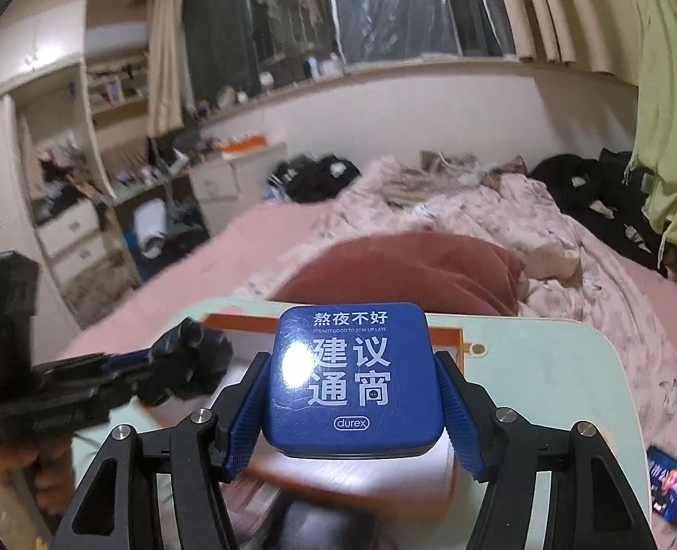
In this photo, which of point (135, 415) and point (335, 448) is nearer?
point (335, 448)

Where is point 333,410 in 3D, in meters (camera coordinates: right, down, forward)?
(-0.002, 0.042, 0.085)

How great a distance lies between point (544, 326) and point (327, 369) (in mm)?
279

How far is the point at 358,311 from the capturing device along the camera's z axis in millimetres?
112

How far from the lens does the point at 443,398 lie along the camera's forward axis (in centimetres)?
8.8

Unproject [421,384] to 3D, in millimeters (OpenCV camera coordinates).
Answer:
(27, 36, 88)

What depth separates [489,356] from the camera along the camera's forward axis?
0.804 ft

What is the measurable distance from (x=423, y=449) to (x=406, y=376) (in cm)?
2.5

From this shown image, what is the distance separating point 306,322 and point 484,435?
7.4 cm

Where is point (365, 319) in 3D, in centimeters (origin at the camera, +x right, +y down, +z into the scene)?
(1.0, 1.7, 10.8)

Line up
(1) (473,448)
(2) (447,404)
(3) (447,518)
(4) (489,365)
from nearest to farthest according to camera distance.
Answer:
(1) (473,448), (2) (447,404), (3) (447,518), (4) (489,365)

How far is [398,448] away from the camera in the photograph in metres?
0.08

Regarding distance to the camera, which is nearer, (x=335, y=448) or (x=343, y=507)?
(x=335, y=448)

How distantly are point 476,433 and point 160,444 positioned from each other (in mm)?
88

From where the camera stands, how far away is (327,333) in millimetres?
105

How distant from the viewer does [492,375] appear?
0.23 metres

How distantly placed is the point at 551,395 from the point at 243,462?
0.24 m

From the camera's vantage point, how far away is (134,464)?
4.9cm

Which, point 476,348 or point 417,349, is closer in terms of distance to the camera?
point 417,349

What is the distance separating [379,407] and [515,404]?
18.2 cm

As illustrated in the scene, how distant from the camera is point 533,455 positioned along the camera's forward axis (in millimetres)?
48

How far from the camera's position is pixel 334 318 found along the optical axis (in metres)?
0.11

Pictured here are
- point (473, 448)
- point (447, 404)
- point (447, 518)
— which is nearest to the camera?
point (473, 448)
